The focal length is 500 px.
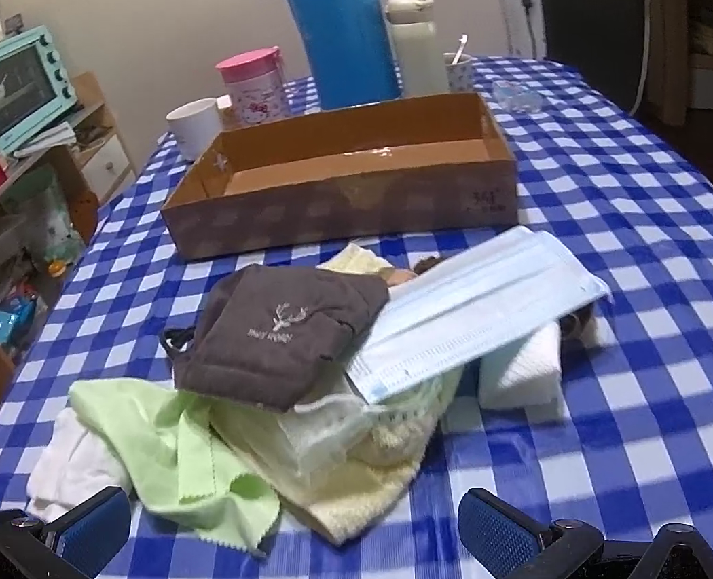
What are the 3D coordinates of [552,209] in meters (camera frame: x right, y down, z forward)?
(0.193, -0.083, 0.472)

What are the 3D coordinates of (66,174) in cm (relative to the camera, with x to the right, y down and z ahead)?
(-76.8, -34.3, 119.5)

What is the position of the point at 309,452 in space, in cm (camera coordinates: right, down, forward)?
(-2.3, 8.0, 24.0)

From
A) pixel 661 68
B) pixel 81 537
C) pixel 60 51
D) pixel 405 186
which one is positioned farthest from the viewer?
pixel 661 68

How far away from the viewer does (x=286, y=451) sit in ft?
0.811

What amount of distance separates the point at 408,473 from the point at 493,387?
7.2 cm

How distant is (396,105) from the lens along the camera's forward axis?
60.1 centimetres

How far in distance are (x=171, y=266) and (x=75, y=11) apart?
124.5cm

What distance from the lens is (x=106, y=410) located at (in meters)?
0.293

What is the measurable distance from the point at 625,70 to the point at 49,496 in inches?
52.89

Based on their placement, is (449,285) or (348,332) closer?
(348,332)

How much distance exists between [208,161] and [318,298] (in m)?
0.364

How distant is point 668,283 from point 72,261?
4.418ft

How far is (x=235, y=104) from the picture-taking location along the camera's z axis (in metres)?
0.727

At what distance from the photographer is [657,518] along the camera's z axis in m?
0.221

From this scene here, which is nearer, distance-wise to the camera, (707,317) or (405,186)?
(707,317)

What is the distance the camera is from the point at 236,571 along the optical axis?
0.782 feet

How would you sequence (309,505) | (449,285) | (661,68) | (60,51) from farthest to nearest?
(661,68)
(60,51)
(449,285)
(309,505)

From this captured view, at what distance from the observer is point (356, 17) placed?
637 millimetres

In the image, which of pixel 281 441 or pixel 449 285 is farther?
pixel 449 285

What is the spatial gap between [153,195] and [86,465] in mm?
489

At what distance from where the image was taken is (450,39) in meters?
1.333

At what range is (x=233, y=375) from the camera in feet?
0.886
